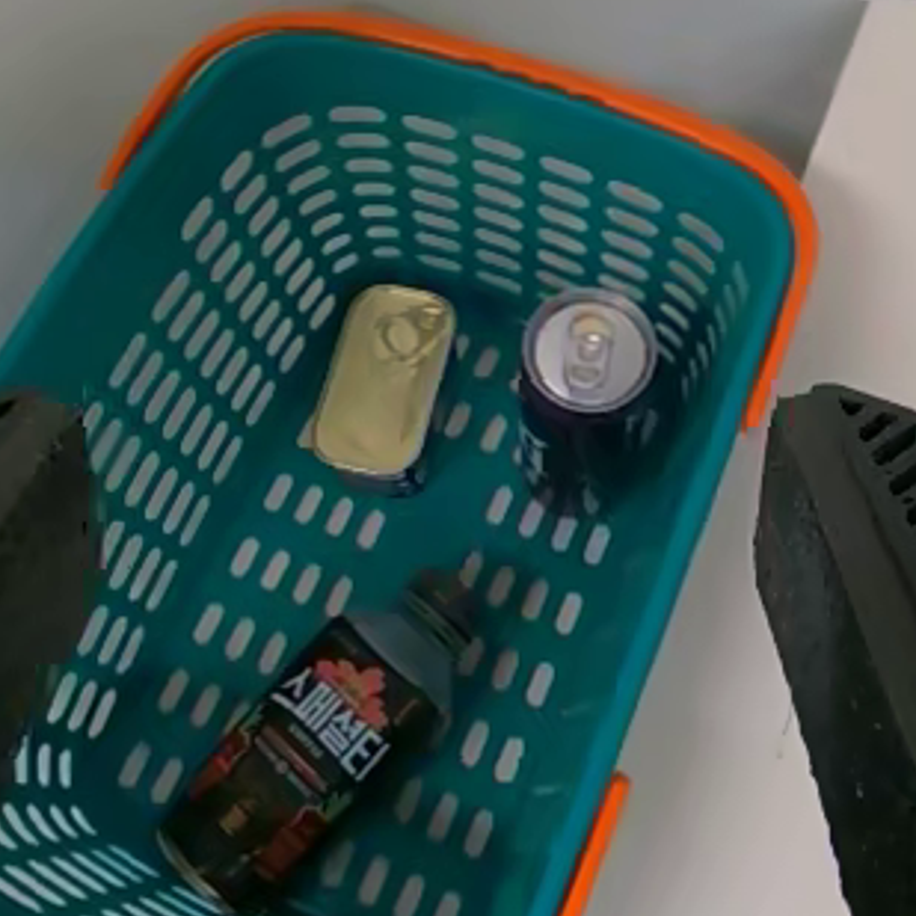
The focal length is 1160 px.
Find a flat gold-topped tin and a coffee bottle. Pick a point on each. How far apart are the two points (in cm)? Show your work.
Flat gold-topped tin: at (383, 386), depth ≈ 57.5 cm
Coffee bottle: at (324, 751), depth ≈ 48.3 cm
Gap across the image ≈ 14.8 cm
Depth gap = 57.5 − 48.3 = 9.2 cm
Straight-line distance = √(gap across the image² + depth gap²) = √(14.8² + 9.2²) = 17.4 cm
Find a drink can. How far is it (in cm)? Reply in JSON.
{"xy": [588, 351], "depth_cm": 47.0}
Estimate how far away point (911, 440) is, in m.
0.11
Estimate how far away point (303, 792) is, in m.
0.48
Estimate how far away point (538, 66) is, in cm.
50.0
